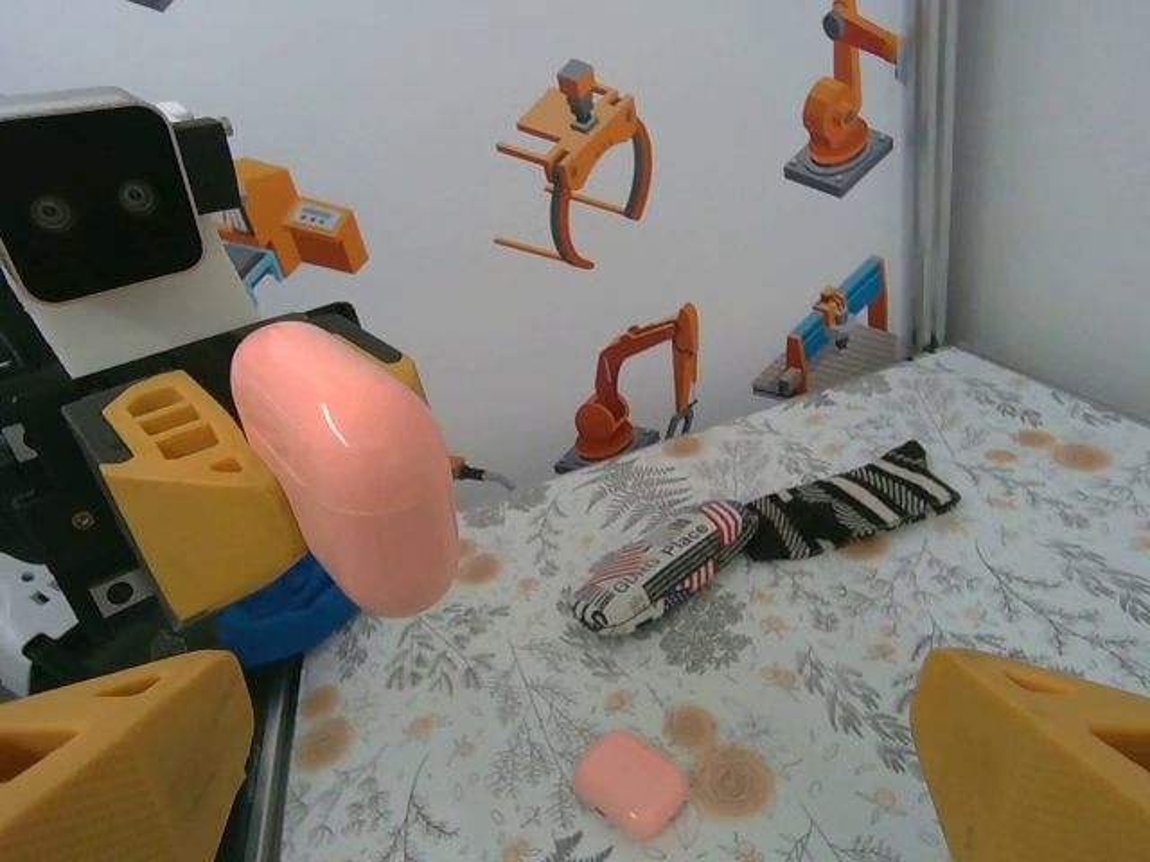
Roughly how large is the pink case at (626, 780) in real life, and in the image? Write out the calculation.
Real size ≈ 5.8 cm
Edge pixels: (587, 751), (675, 816)
Size in pixels = √((675 - 587)² + (816 - 751)²) = 109 px
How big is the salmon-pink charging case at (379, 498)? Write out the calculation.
Real size ≈ 5.9 cm
Edge pixels: (281, 324), (438, 600)
Size in pixels = √((438 - 281)² + (600 - 324)²) = 318 px
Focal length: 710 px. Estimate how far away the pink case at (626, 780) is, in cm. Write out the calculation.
Depth = focal length × real size / size in pixels = 710 × 5.8 / 109 = 37.8 cm
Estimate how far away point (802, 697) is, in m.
0.425
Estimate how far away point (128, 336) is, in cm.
18.3
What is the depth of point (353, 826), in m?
0.410
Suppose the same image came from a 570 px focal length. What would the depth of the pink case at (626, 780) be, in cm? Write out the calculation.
Depth = focal length × real size / size in pixels = 570 × 5.8 / 109 = 30.3 cm
